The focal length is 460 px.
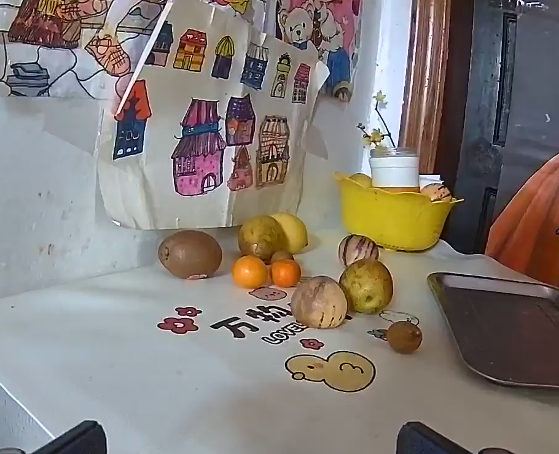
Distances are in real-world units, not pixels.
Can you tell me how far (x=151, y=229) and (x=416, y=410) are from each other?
329 mm

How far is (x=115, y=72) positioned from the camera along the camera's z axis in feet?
1.301

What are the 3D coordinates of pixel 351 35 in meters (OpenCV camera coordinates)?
(0.126, -0.338, 0.741)

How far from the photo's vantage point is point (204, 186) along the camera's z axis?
1.712 ft

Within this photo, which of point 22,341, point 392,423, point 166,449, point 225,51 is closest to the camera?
point 166,449

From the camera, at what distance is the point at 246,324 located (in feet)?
1.187

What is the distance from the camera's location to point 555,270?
89.7cm

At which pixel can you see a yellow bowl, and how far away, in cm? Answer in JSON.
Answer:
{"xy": [392, 218], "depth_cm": 67.3}

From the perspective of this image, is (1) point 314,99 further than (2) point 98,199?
Yes

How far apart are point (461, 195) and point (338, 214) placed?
0.359 meters

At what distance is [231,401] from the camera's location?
0.249 meters

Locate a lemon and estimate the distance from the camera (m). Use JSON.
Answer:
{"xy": [291, 231], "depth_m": 0.586}

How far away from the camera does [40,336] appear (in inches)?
11.21

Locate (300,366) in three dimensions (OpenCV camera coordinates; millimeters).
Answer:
(15, 96, 303)

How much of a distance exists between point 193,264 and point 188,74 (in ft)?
0.667

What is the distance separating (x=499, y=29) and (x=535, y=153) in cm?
29.6

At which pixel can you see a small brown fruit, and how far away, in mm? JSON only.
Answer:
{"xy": [403, 335], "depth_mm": 344}

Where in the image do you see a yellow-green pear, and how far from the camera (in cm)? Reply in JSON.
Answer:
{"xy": [366, 285], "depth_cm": 40.4}

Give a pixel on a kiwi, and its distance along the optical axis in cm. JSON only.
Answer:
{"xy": [190, 253], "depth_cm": 43.7}

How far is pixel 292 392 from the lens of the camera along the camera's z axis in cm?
26.9

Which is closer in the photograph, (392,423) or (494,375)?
(392,423)

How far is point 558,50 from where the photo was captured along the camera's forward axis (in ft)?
2.733

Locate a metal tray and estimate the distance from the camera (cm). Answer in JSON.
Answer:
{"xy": [530, 332], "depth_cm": 42.8}
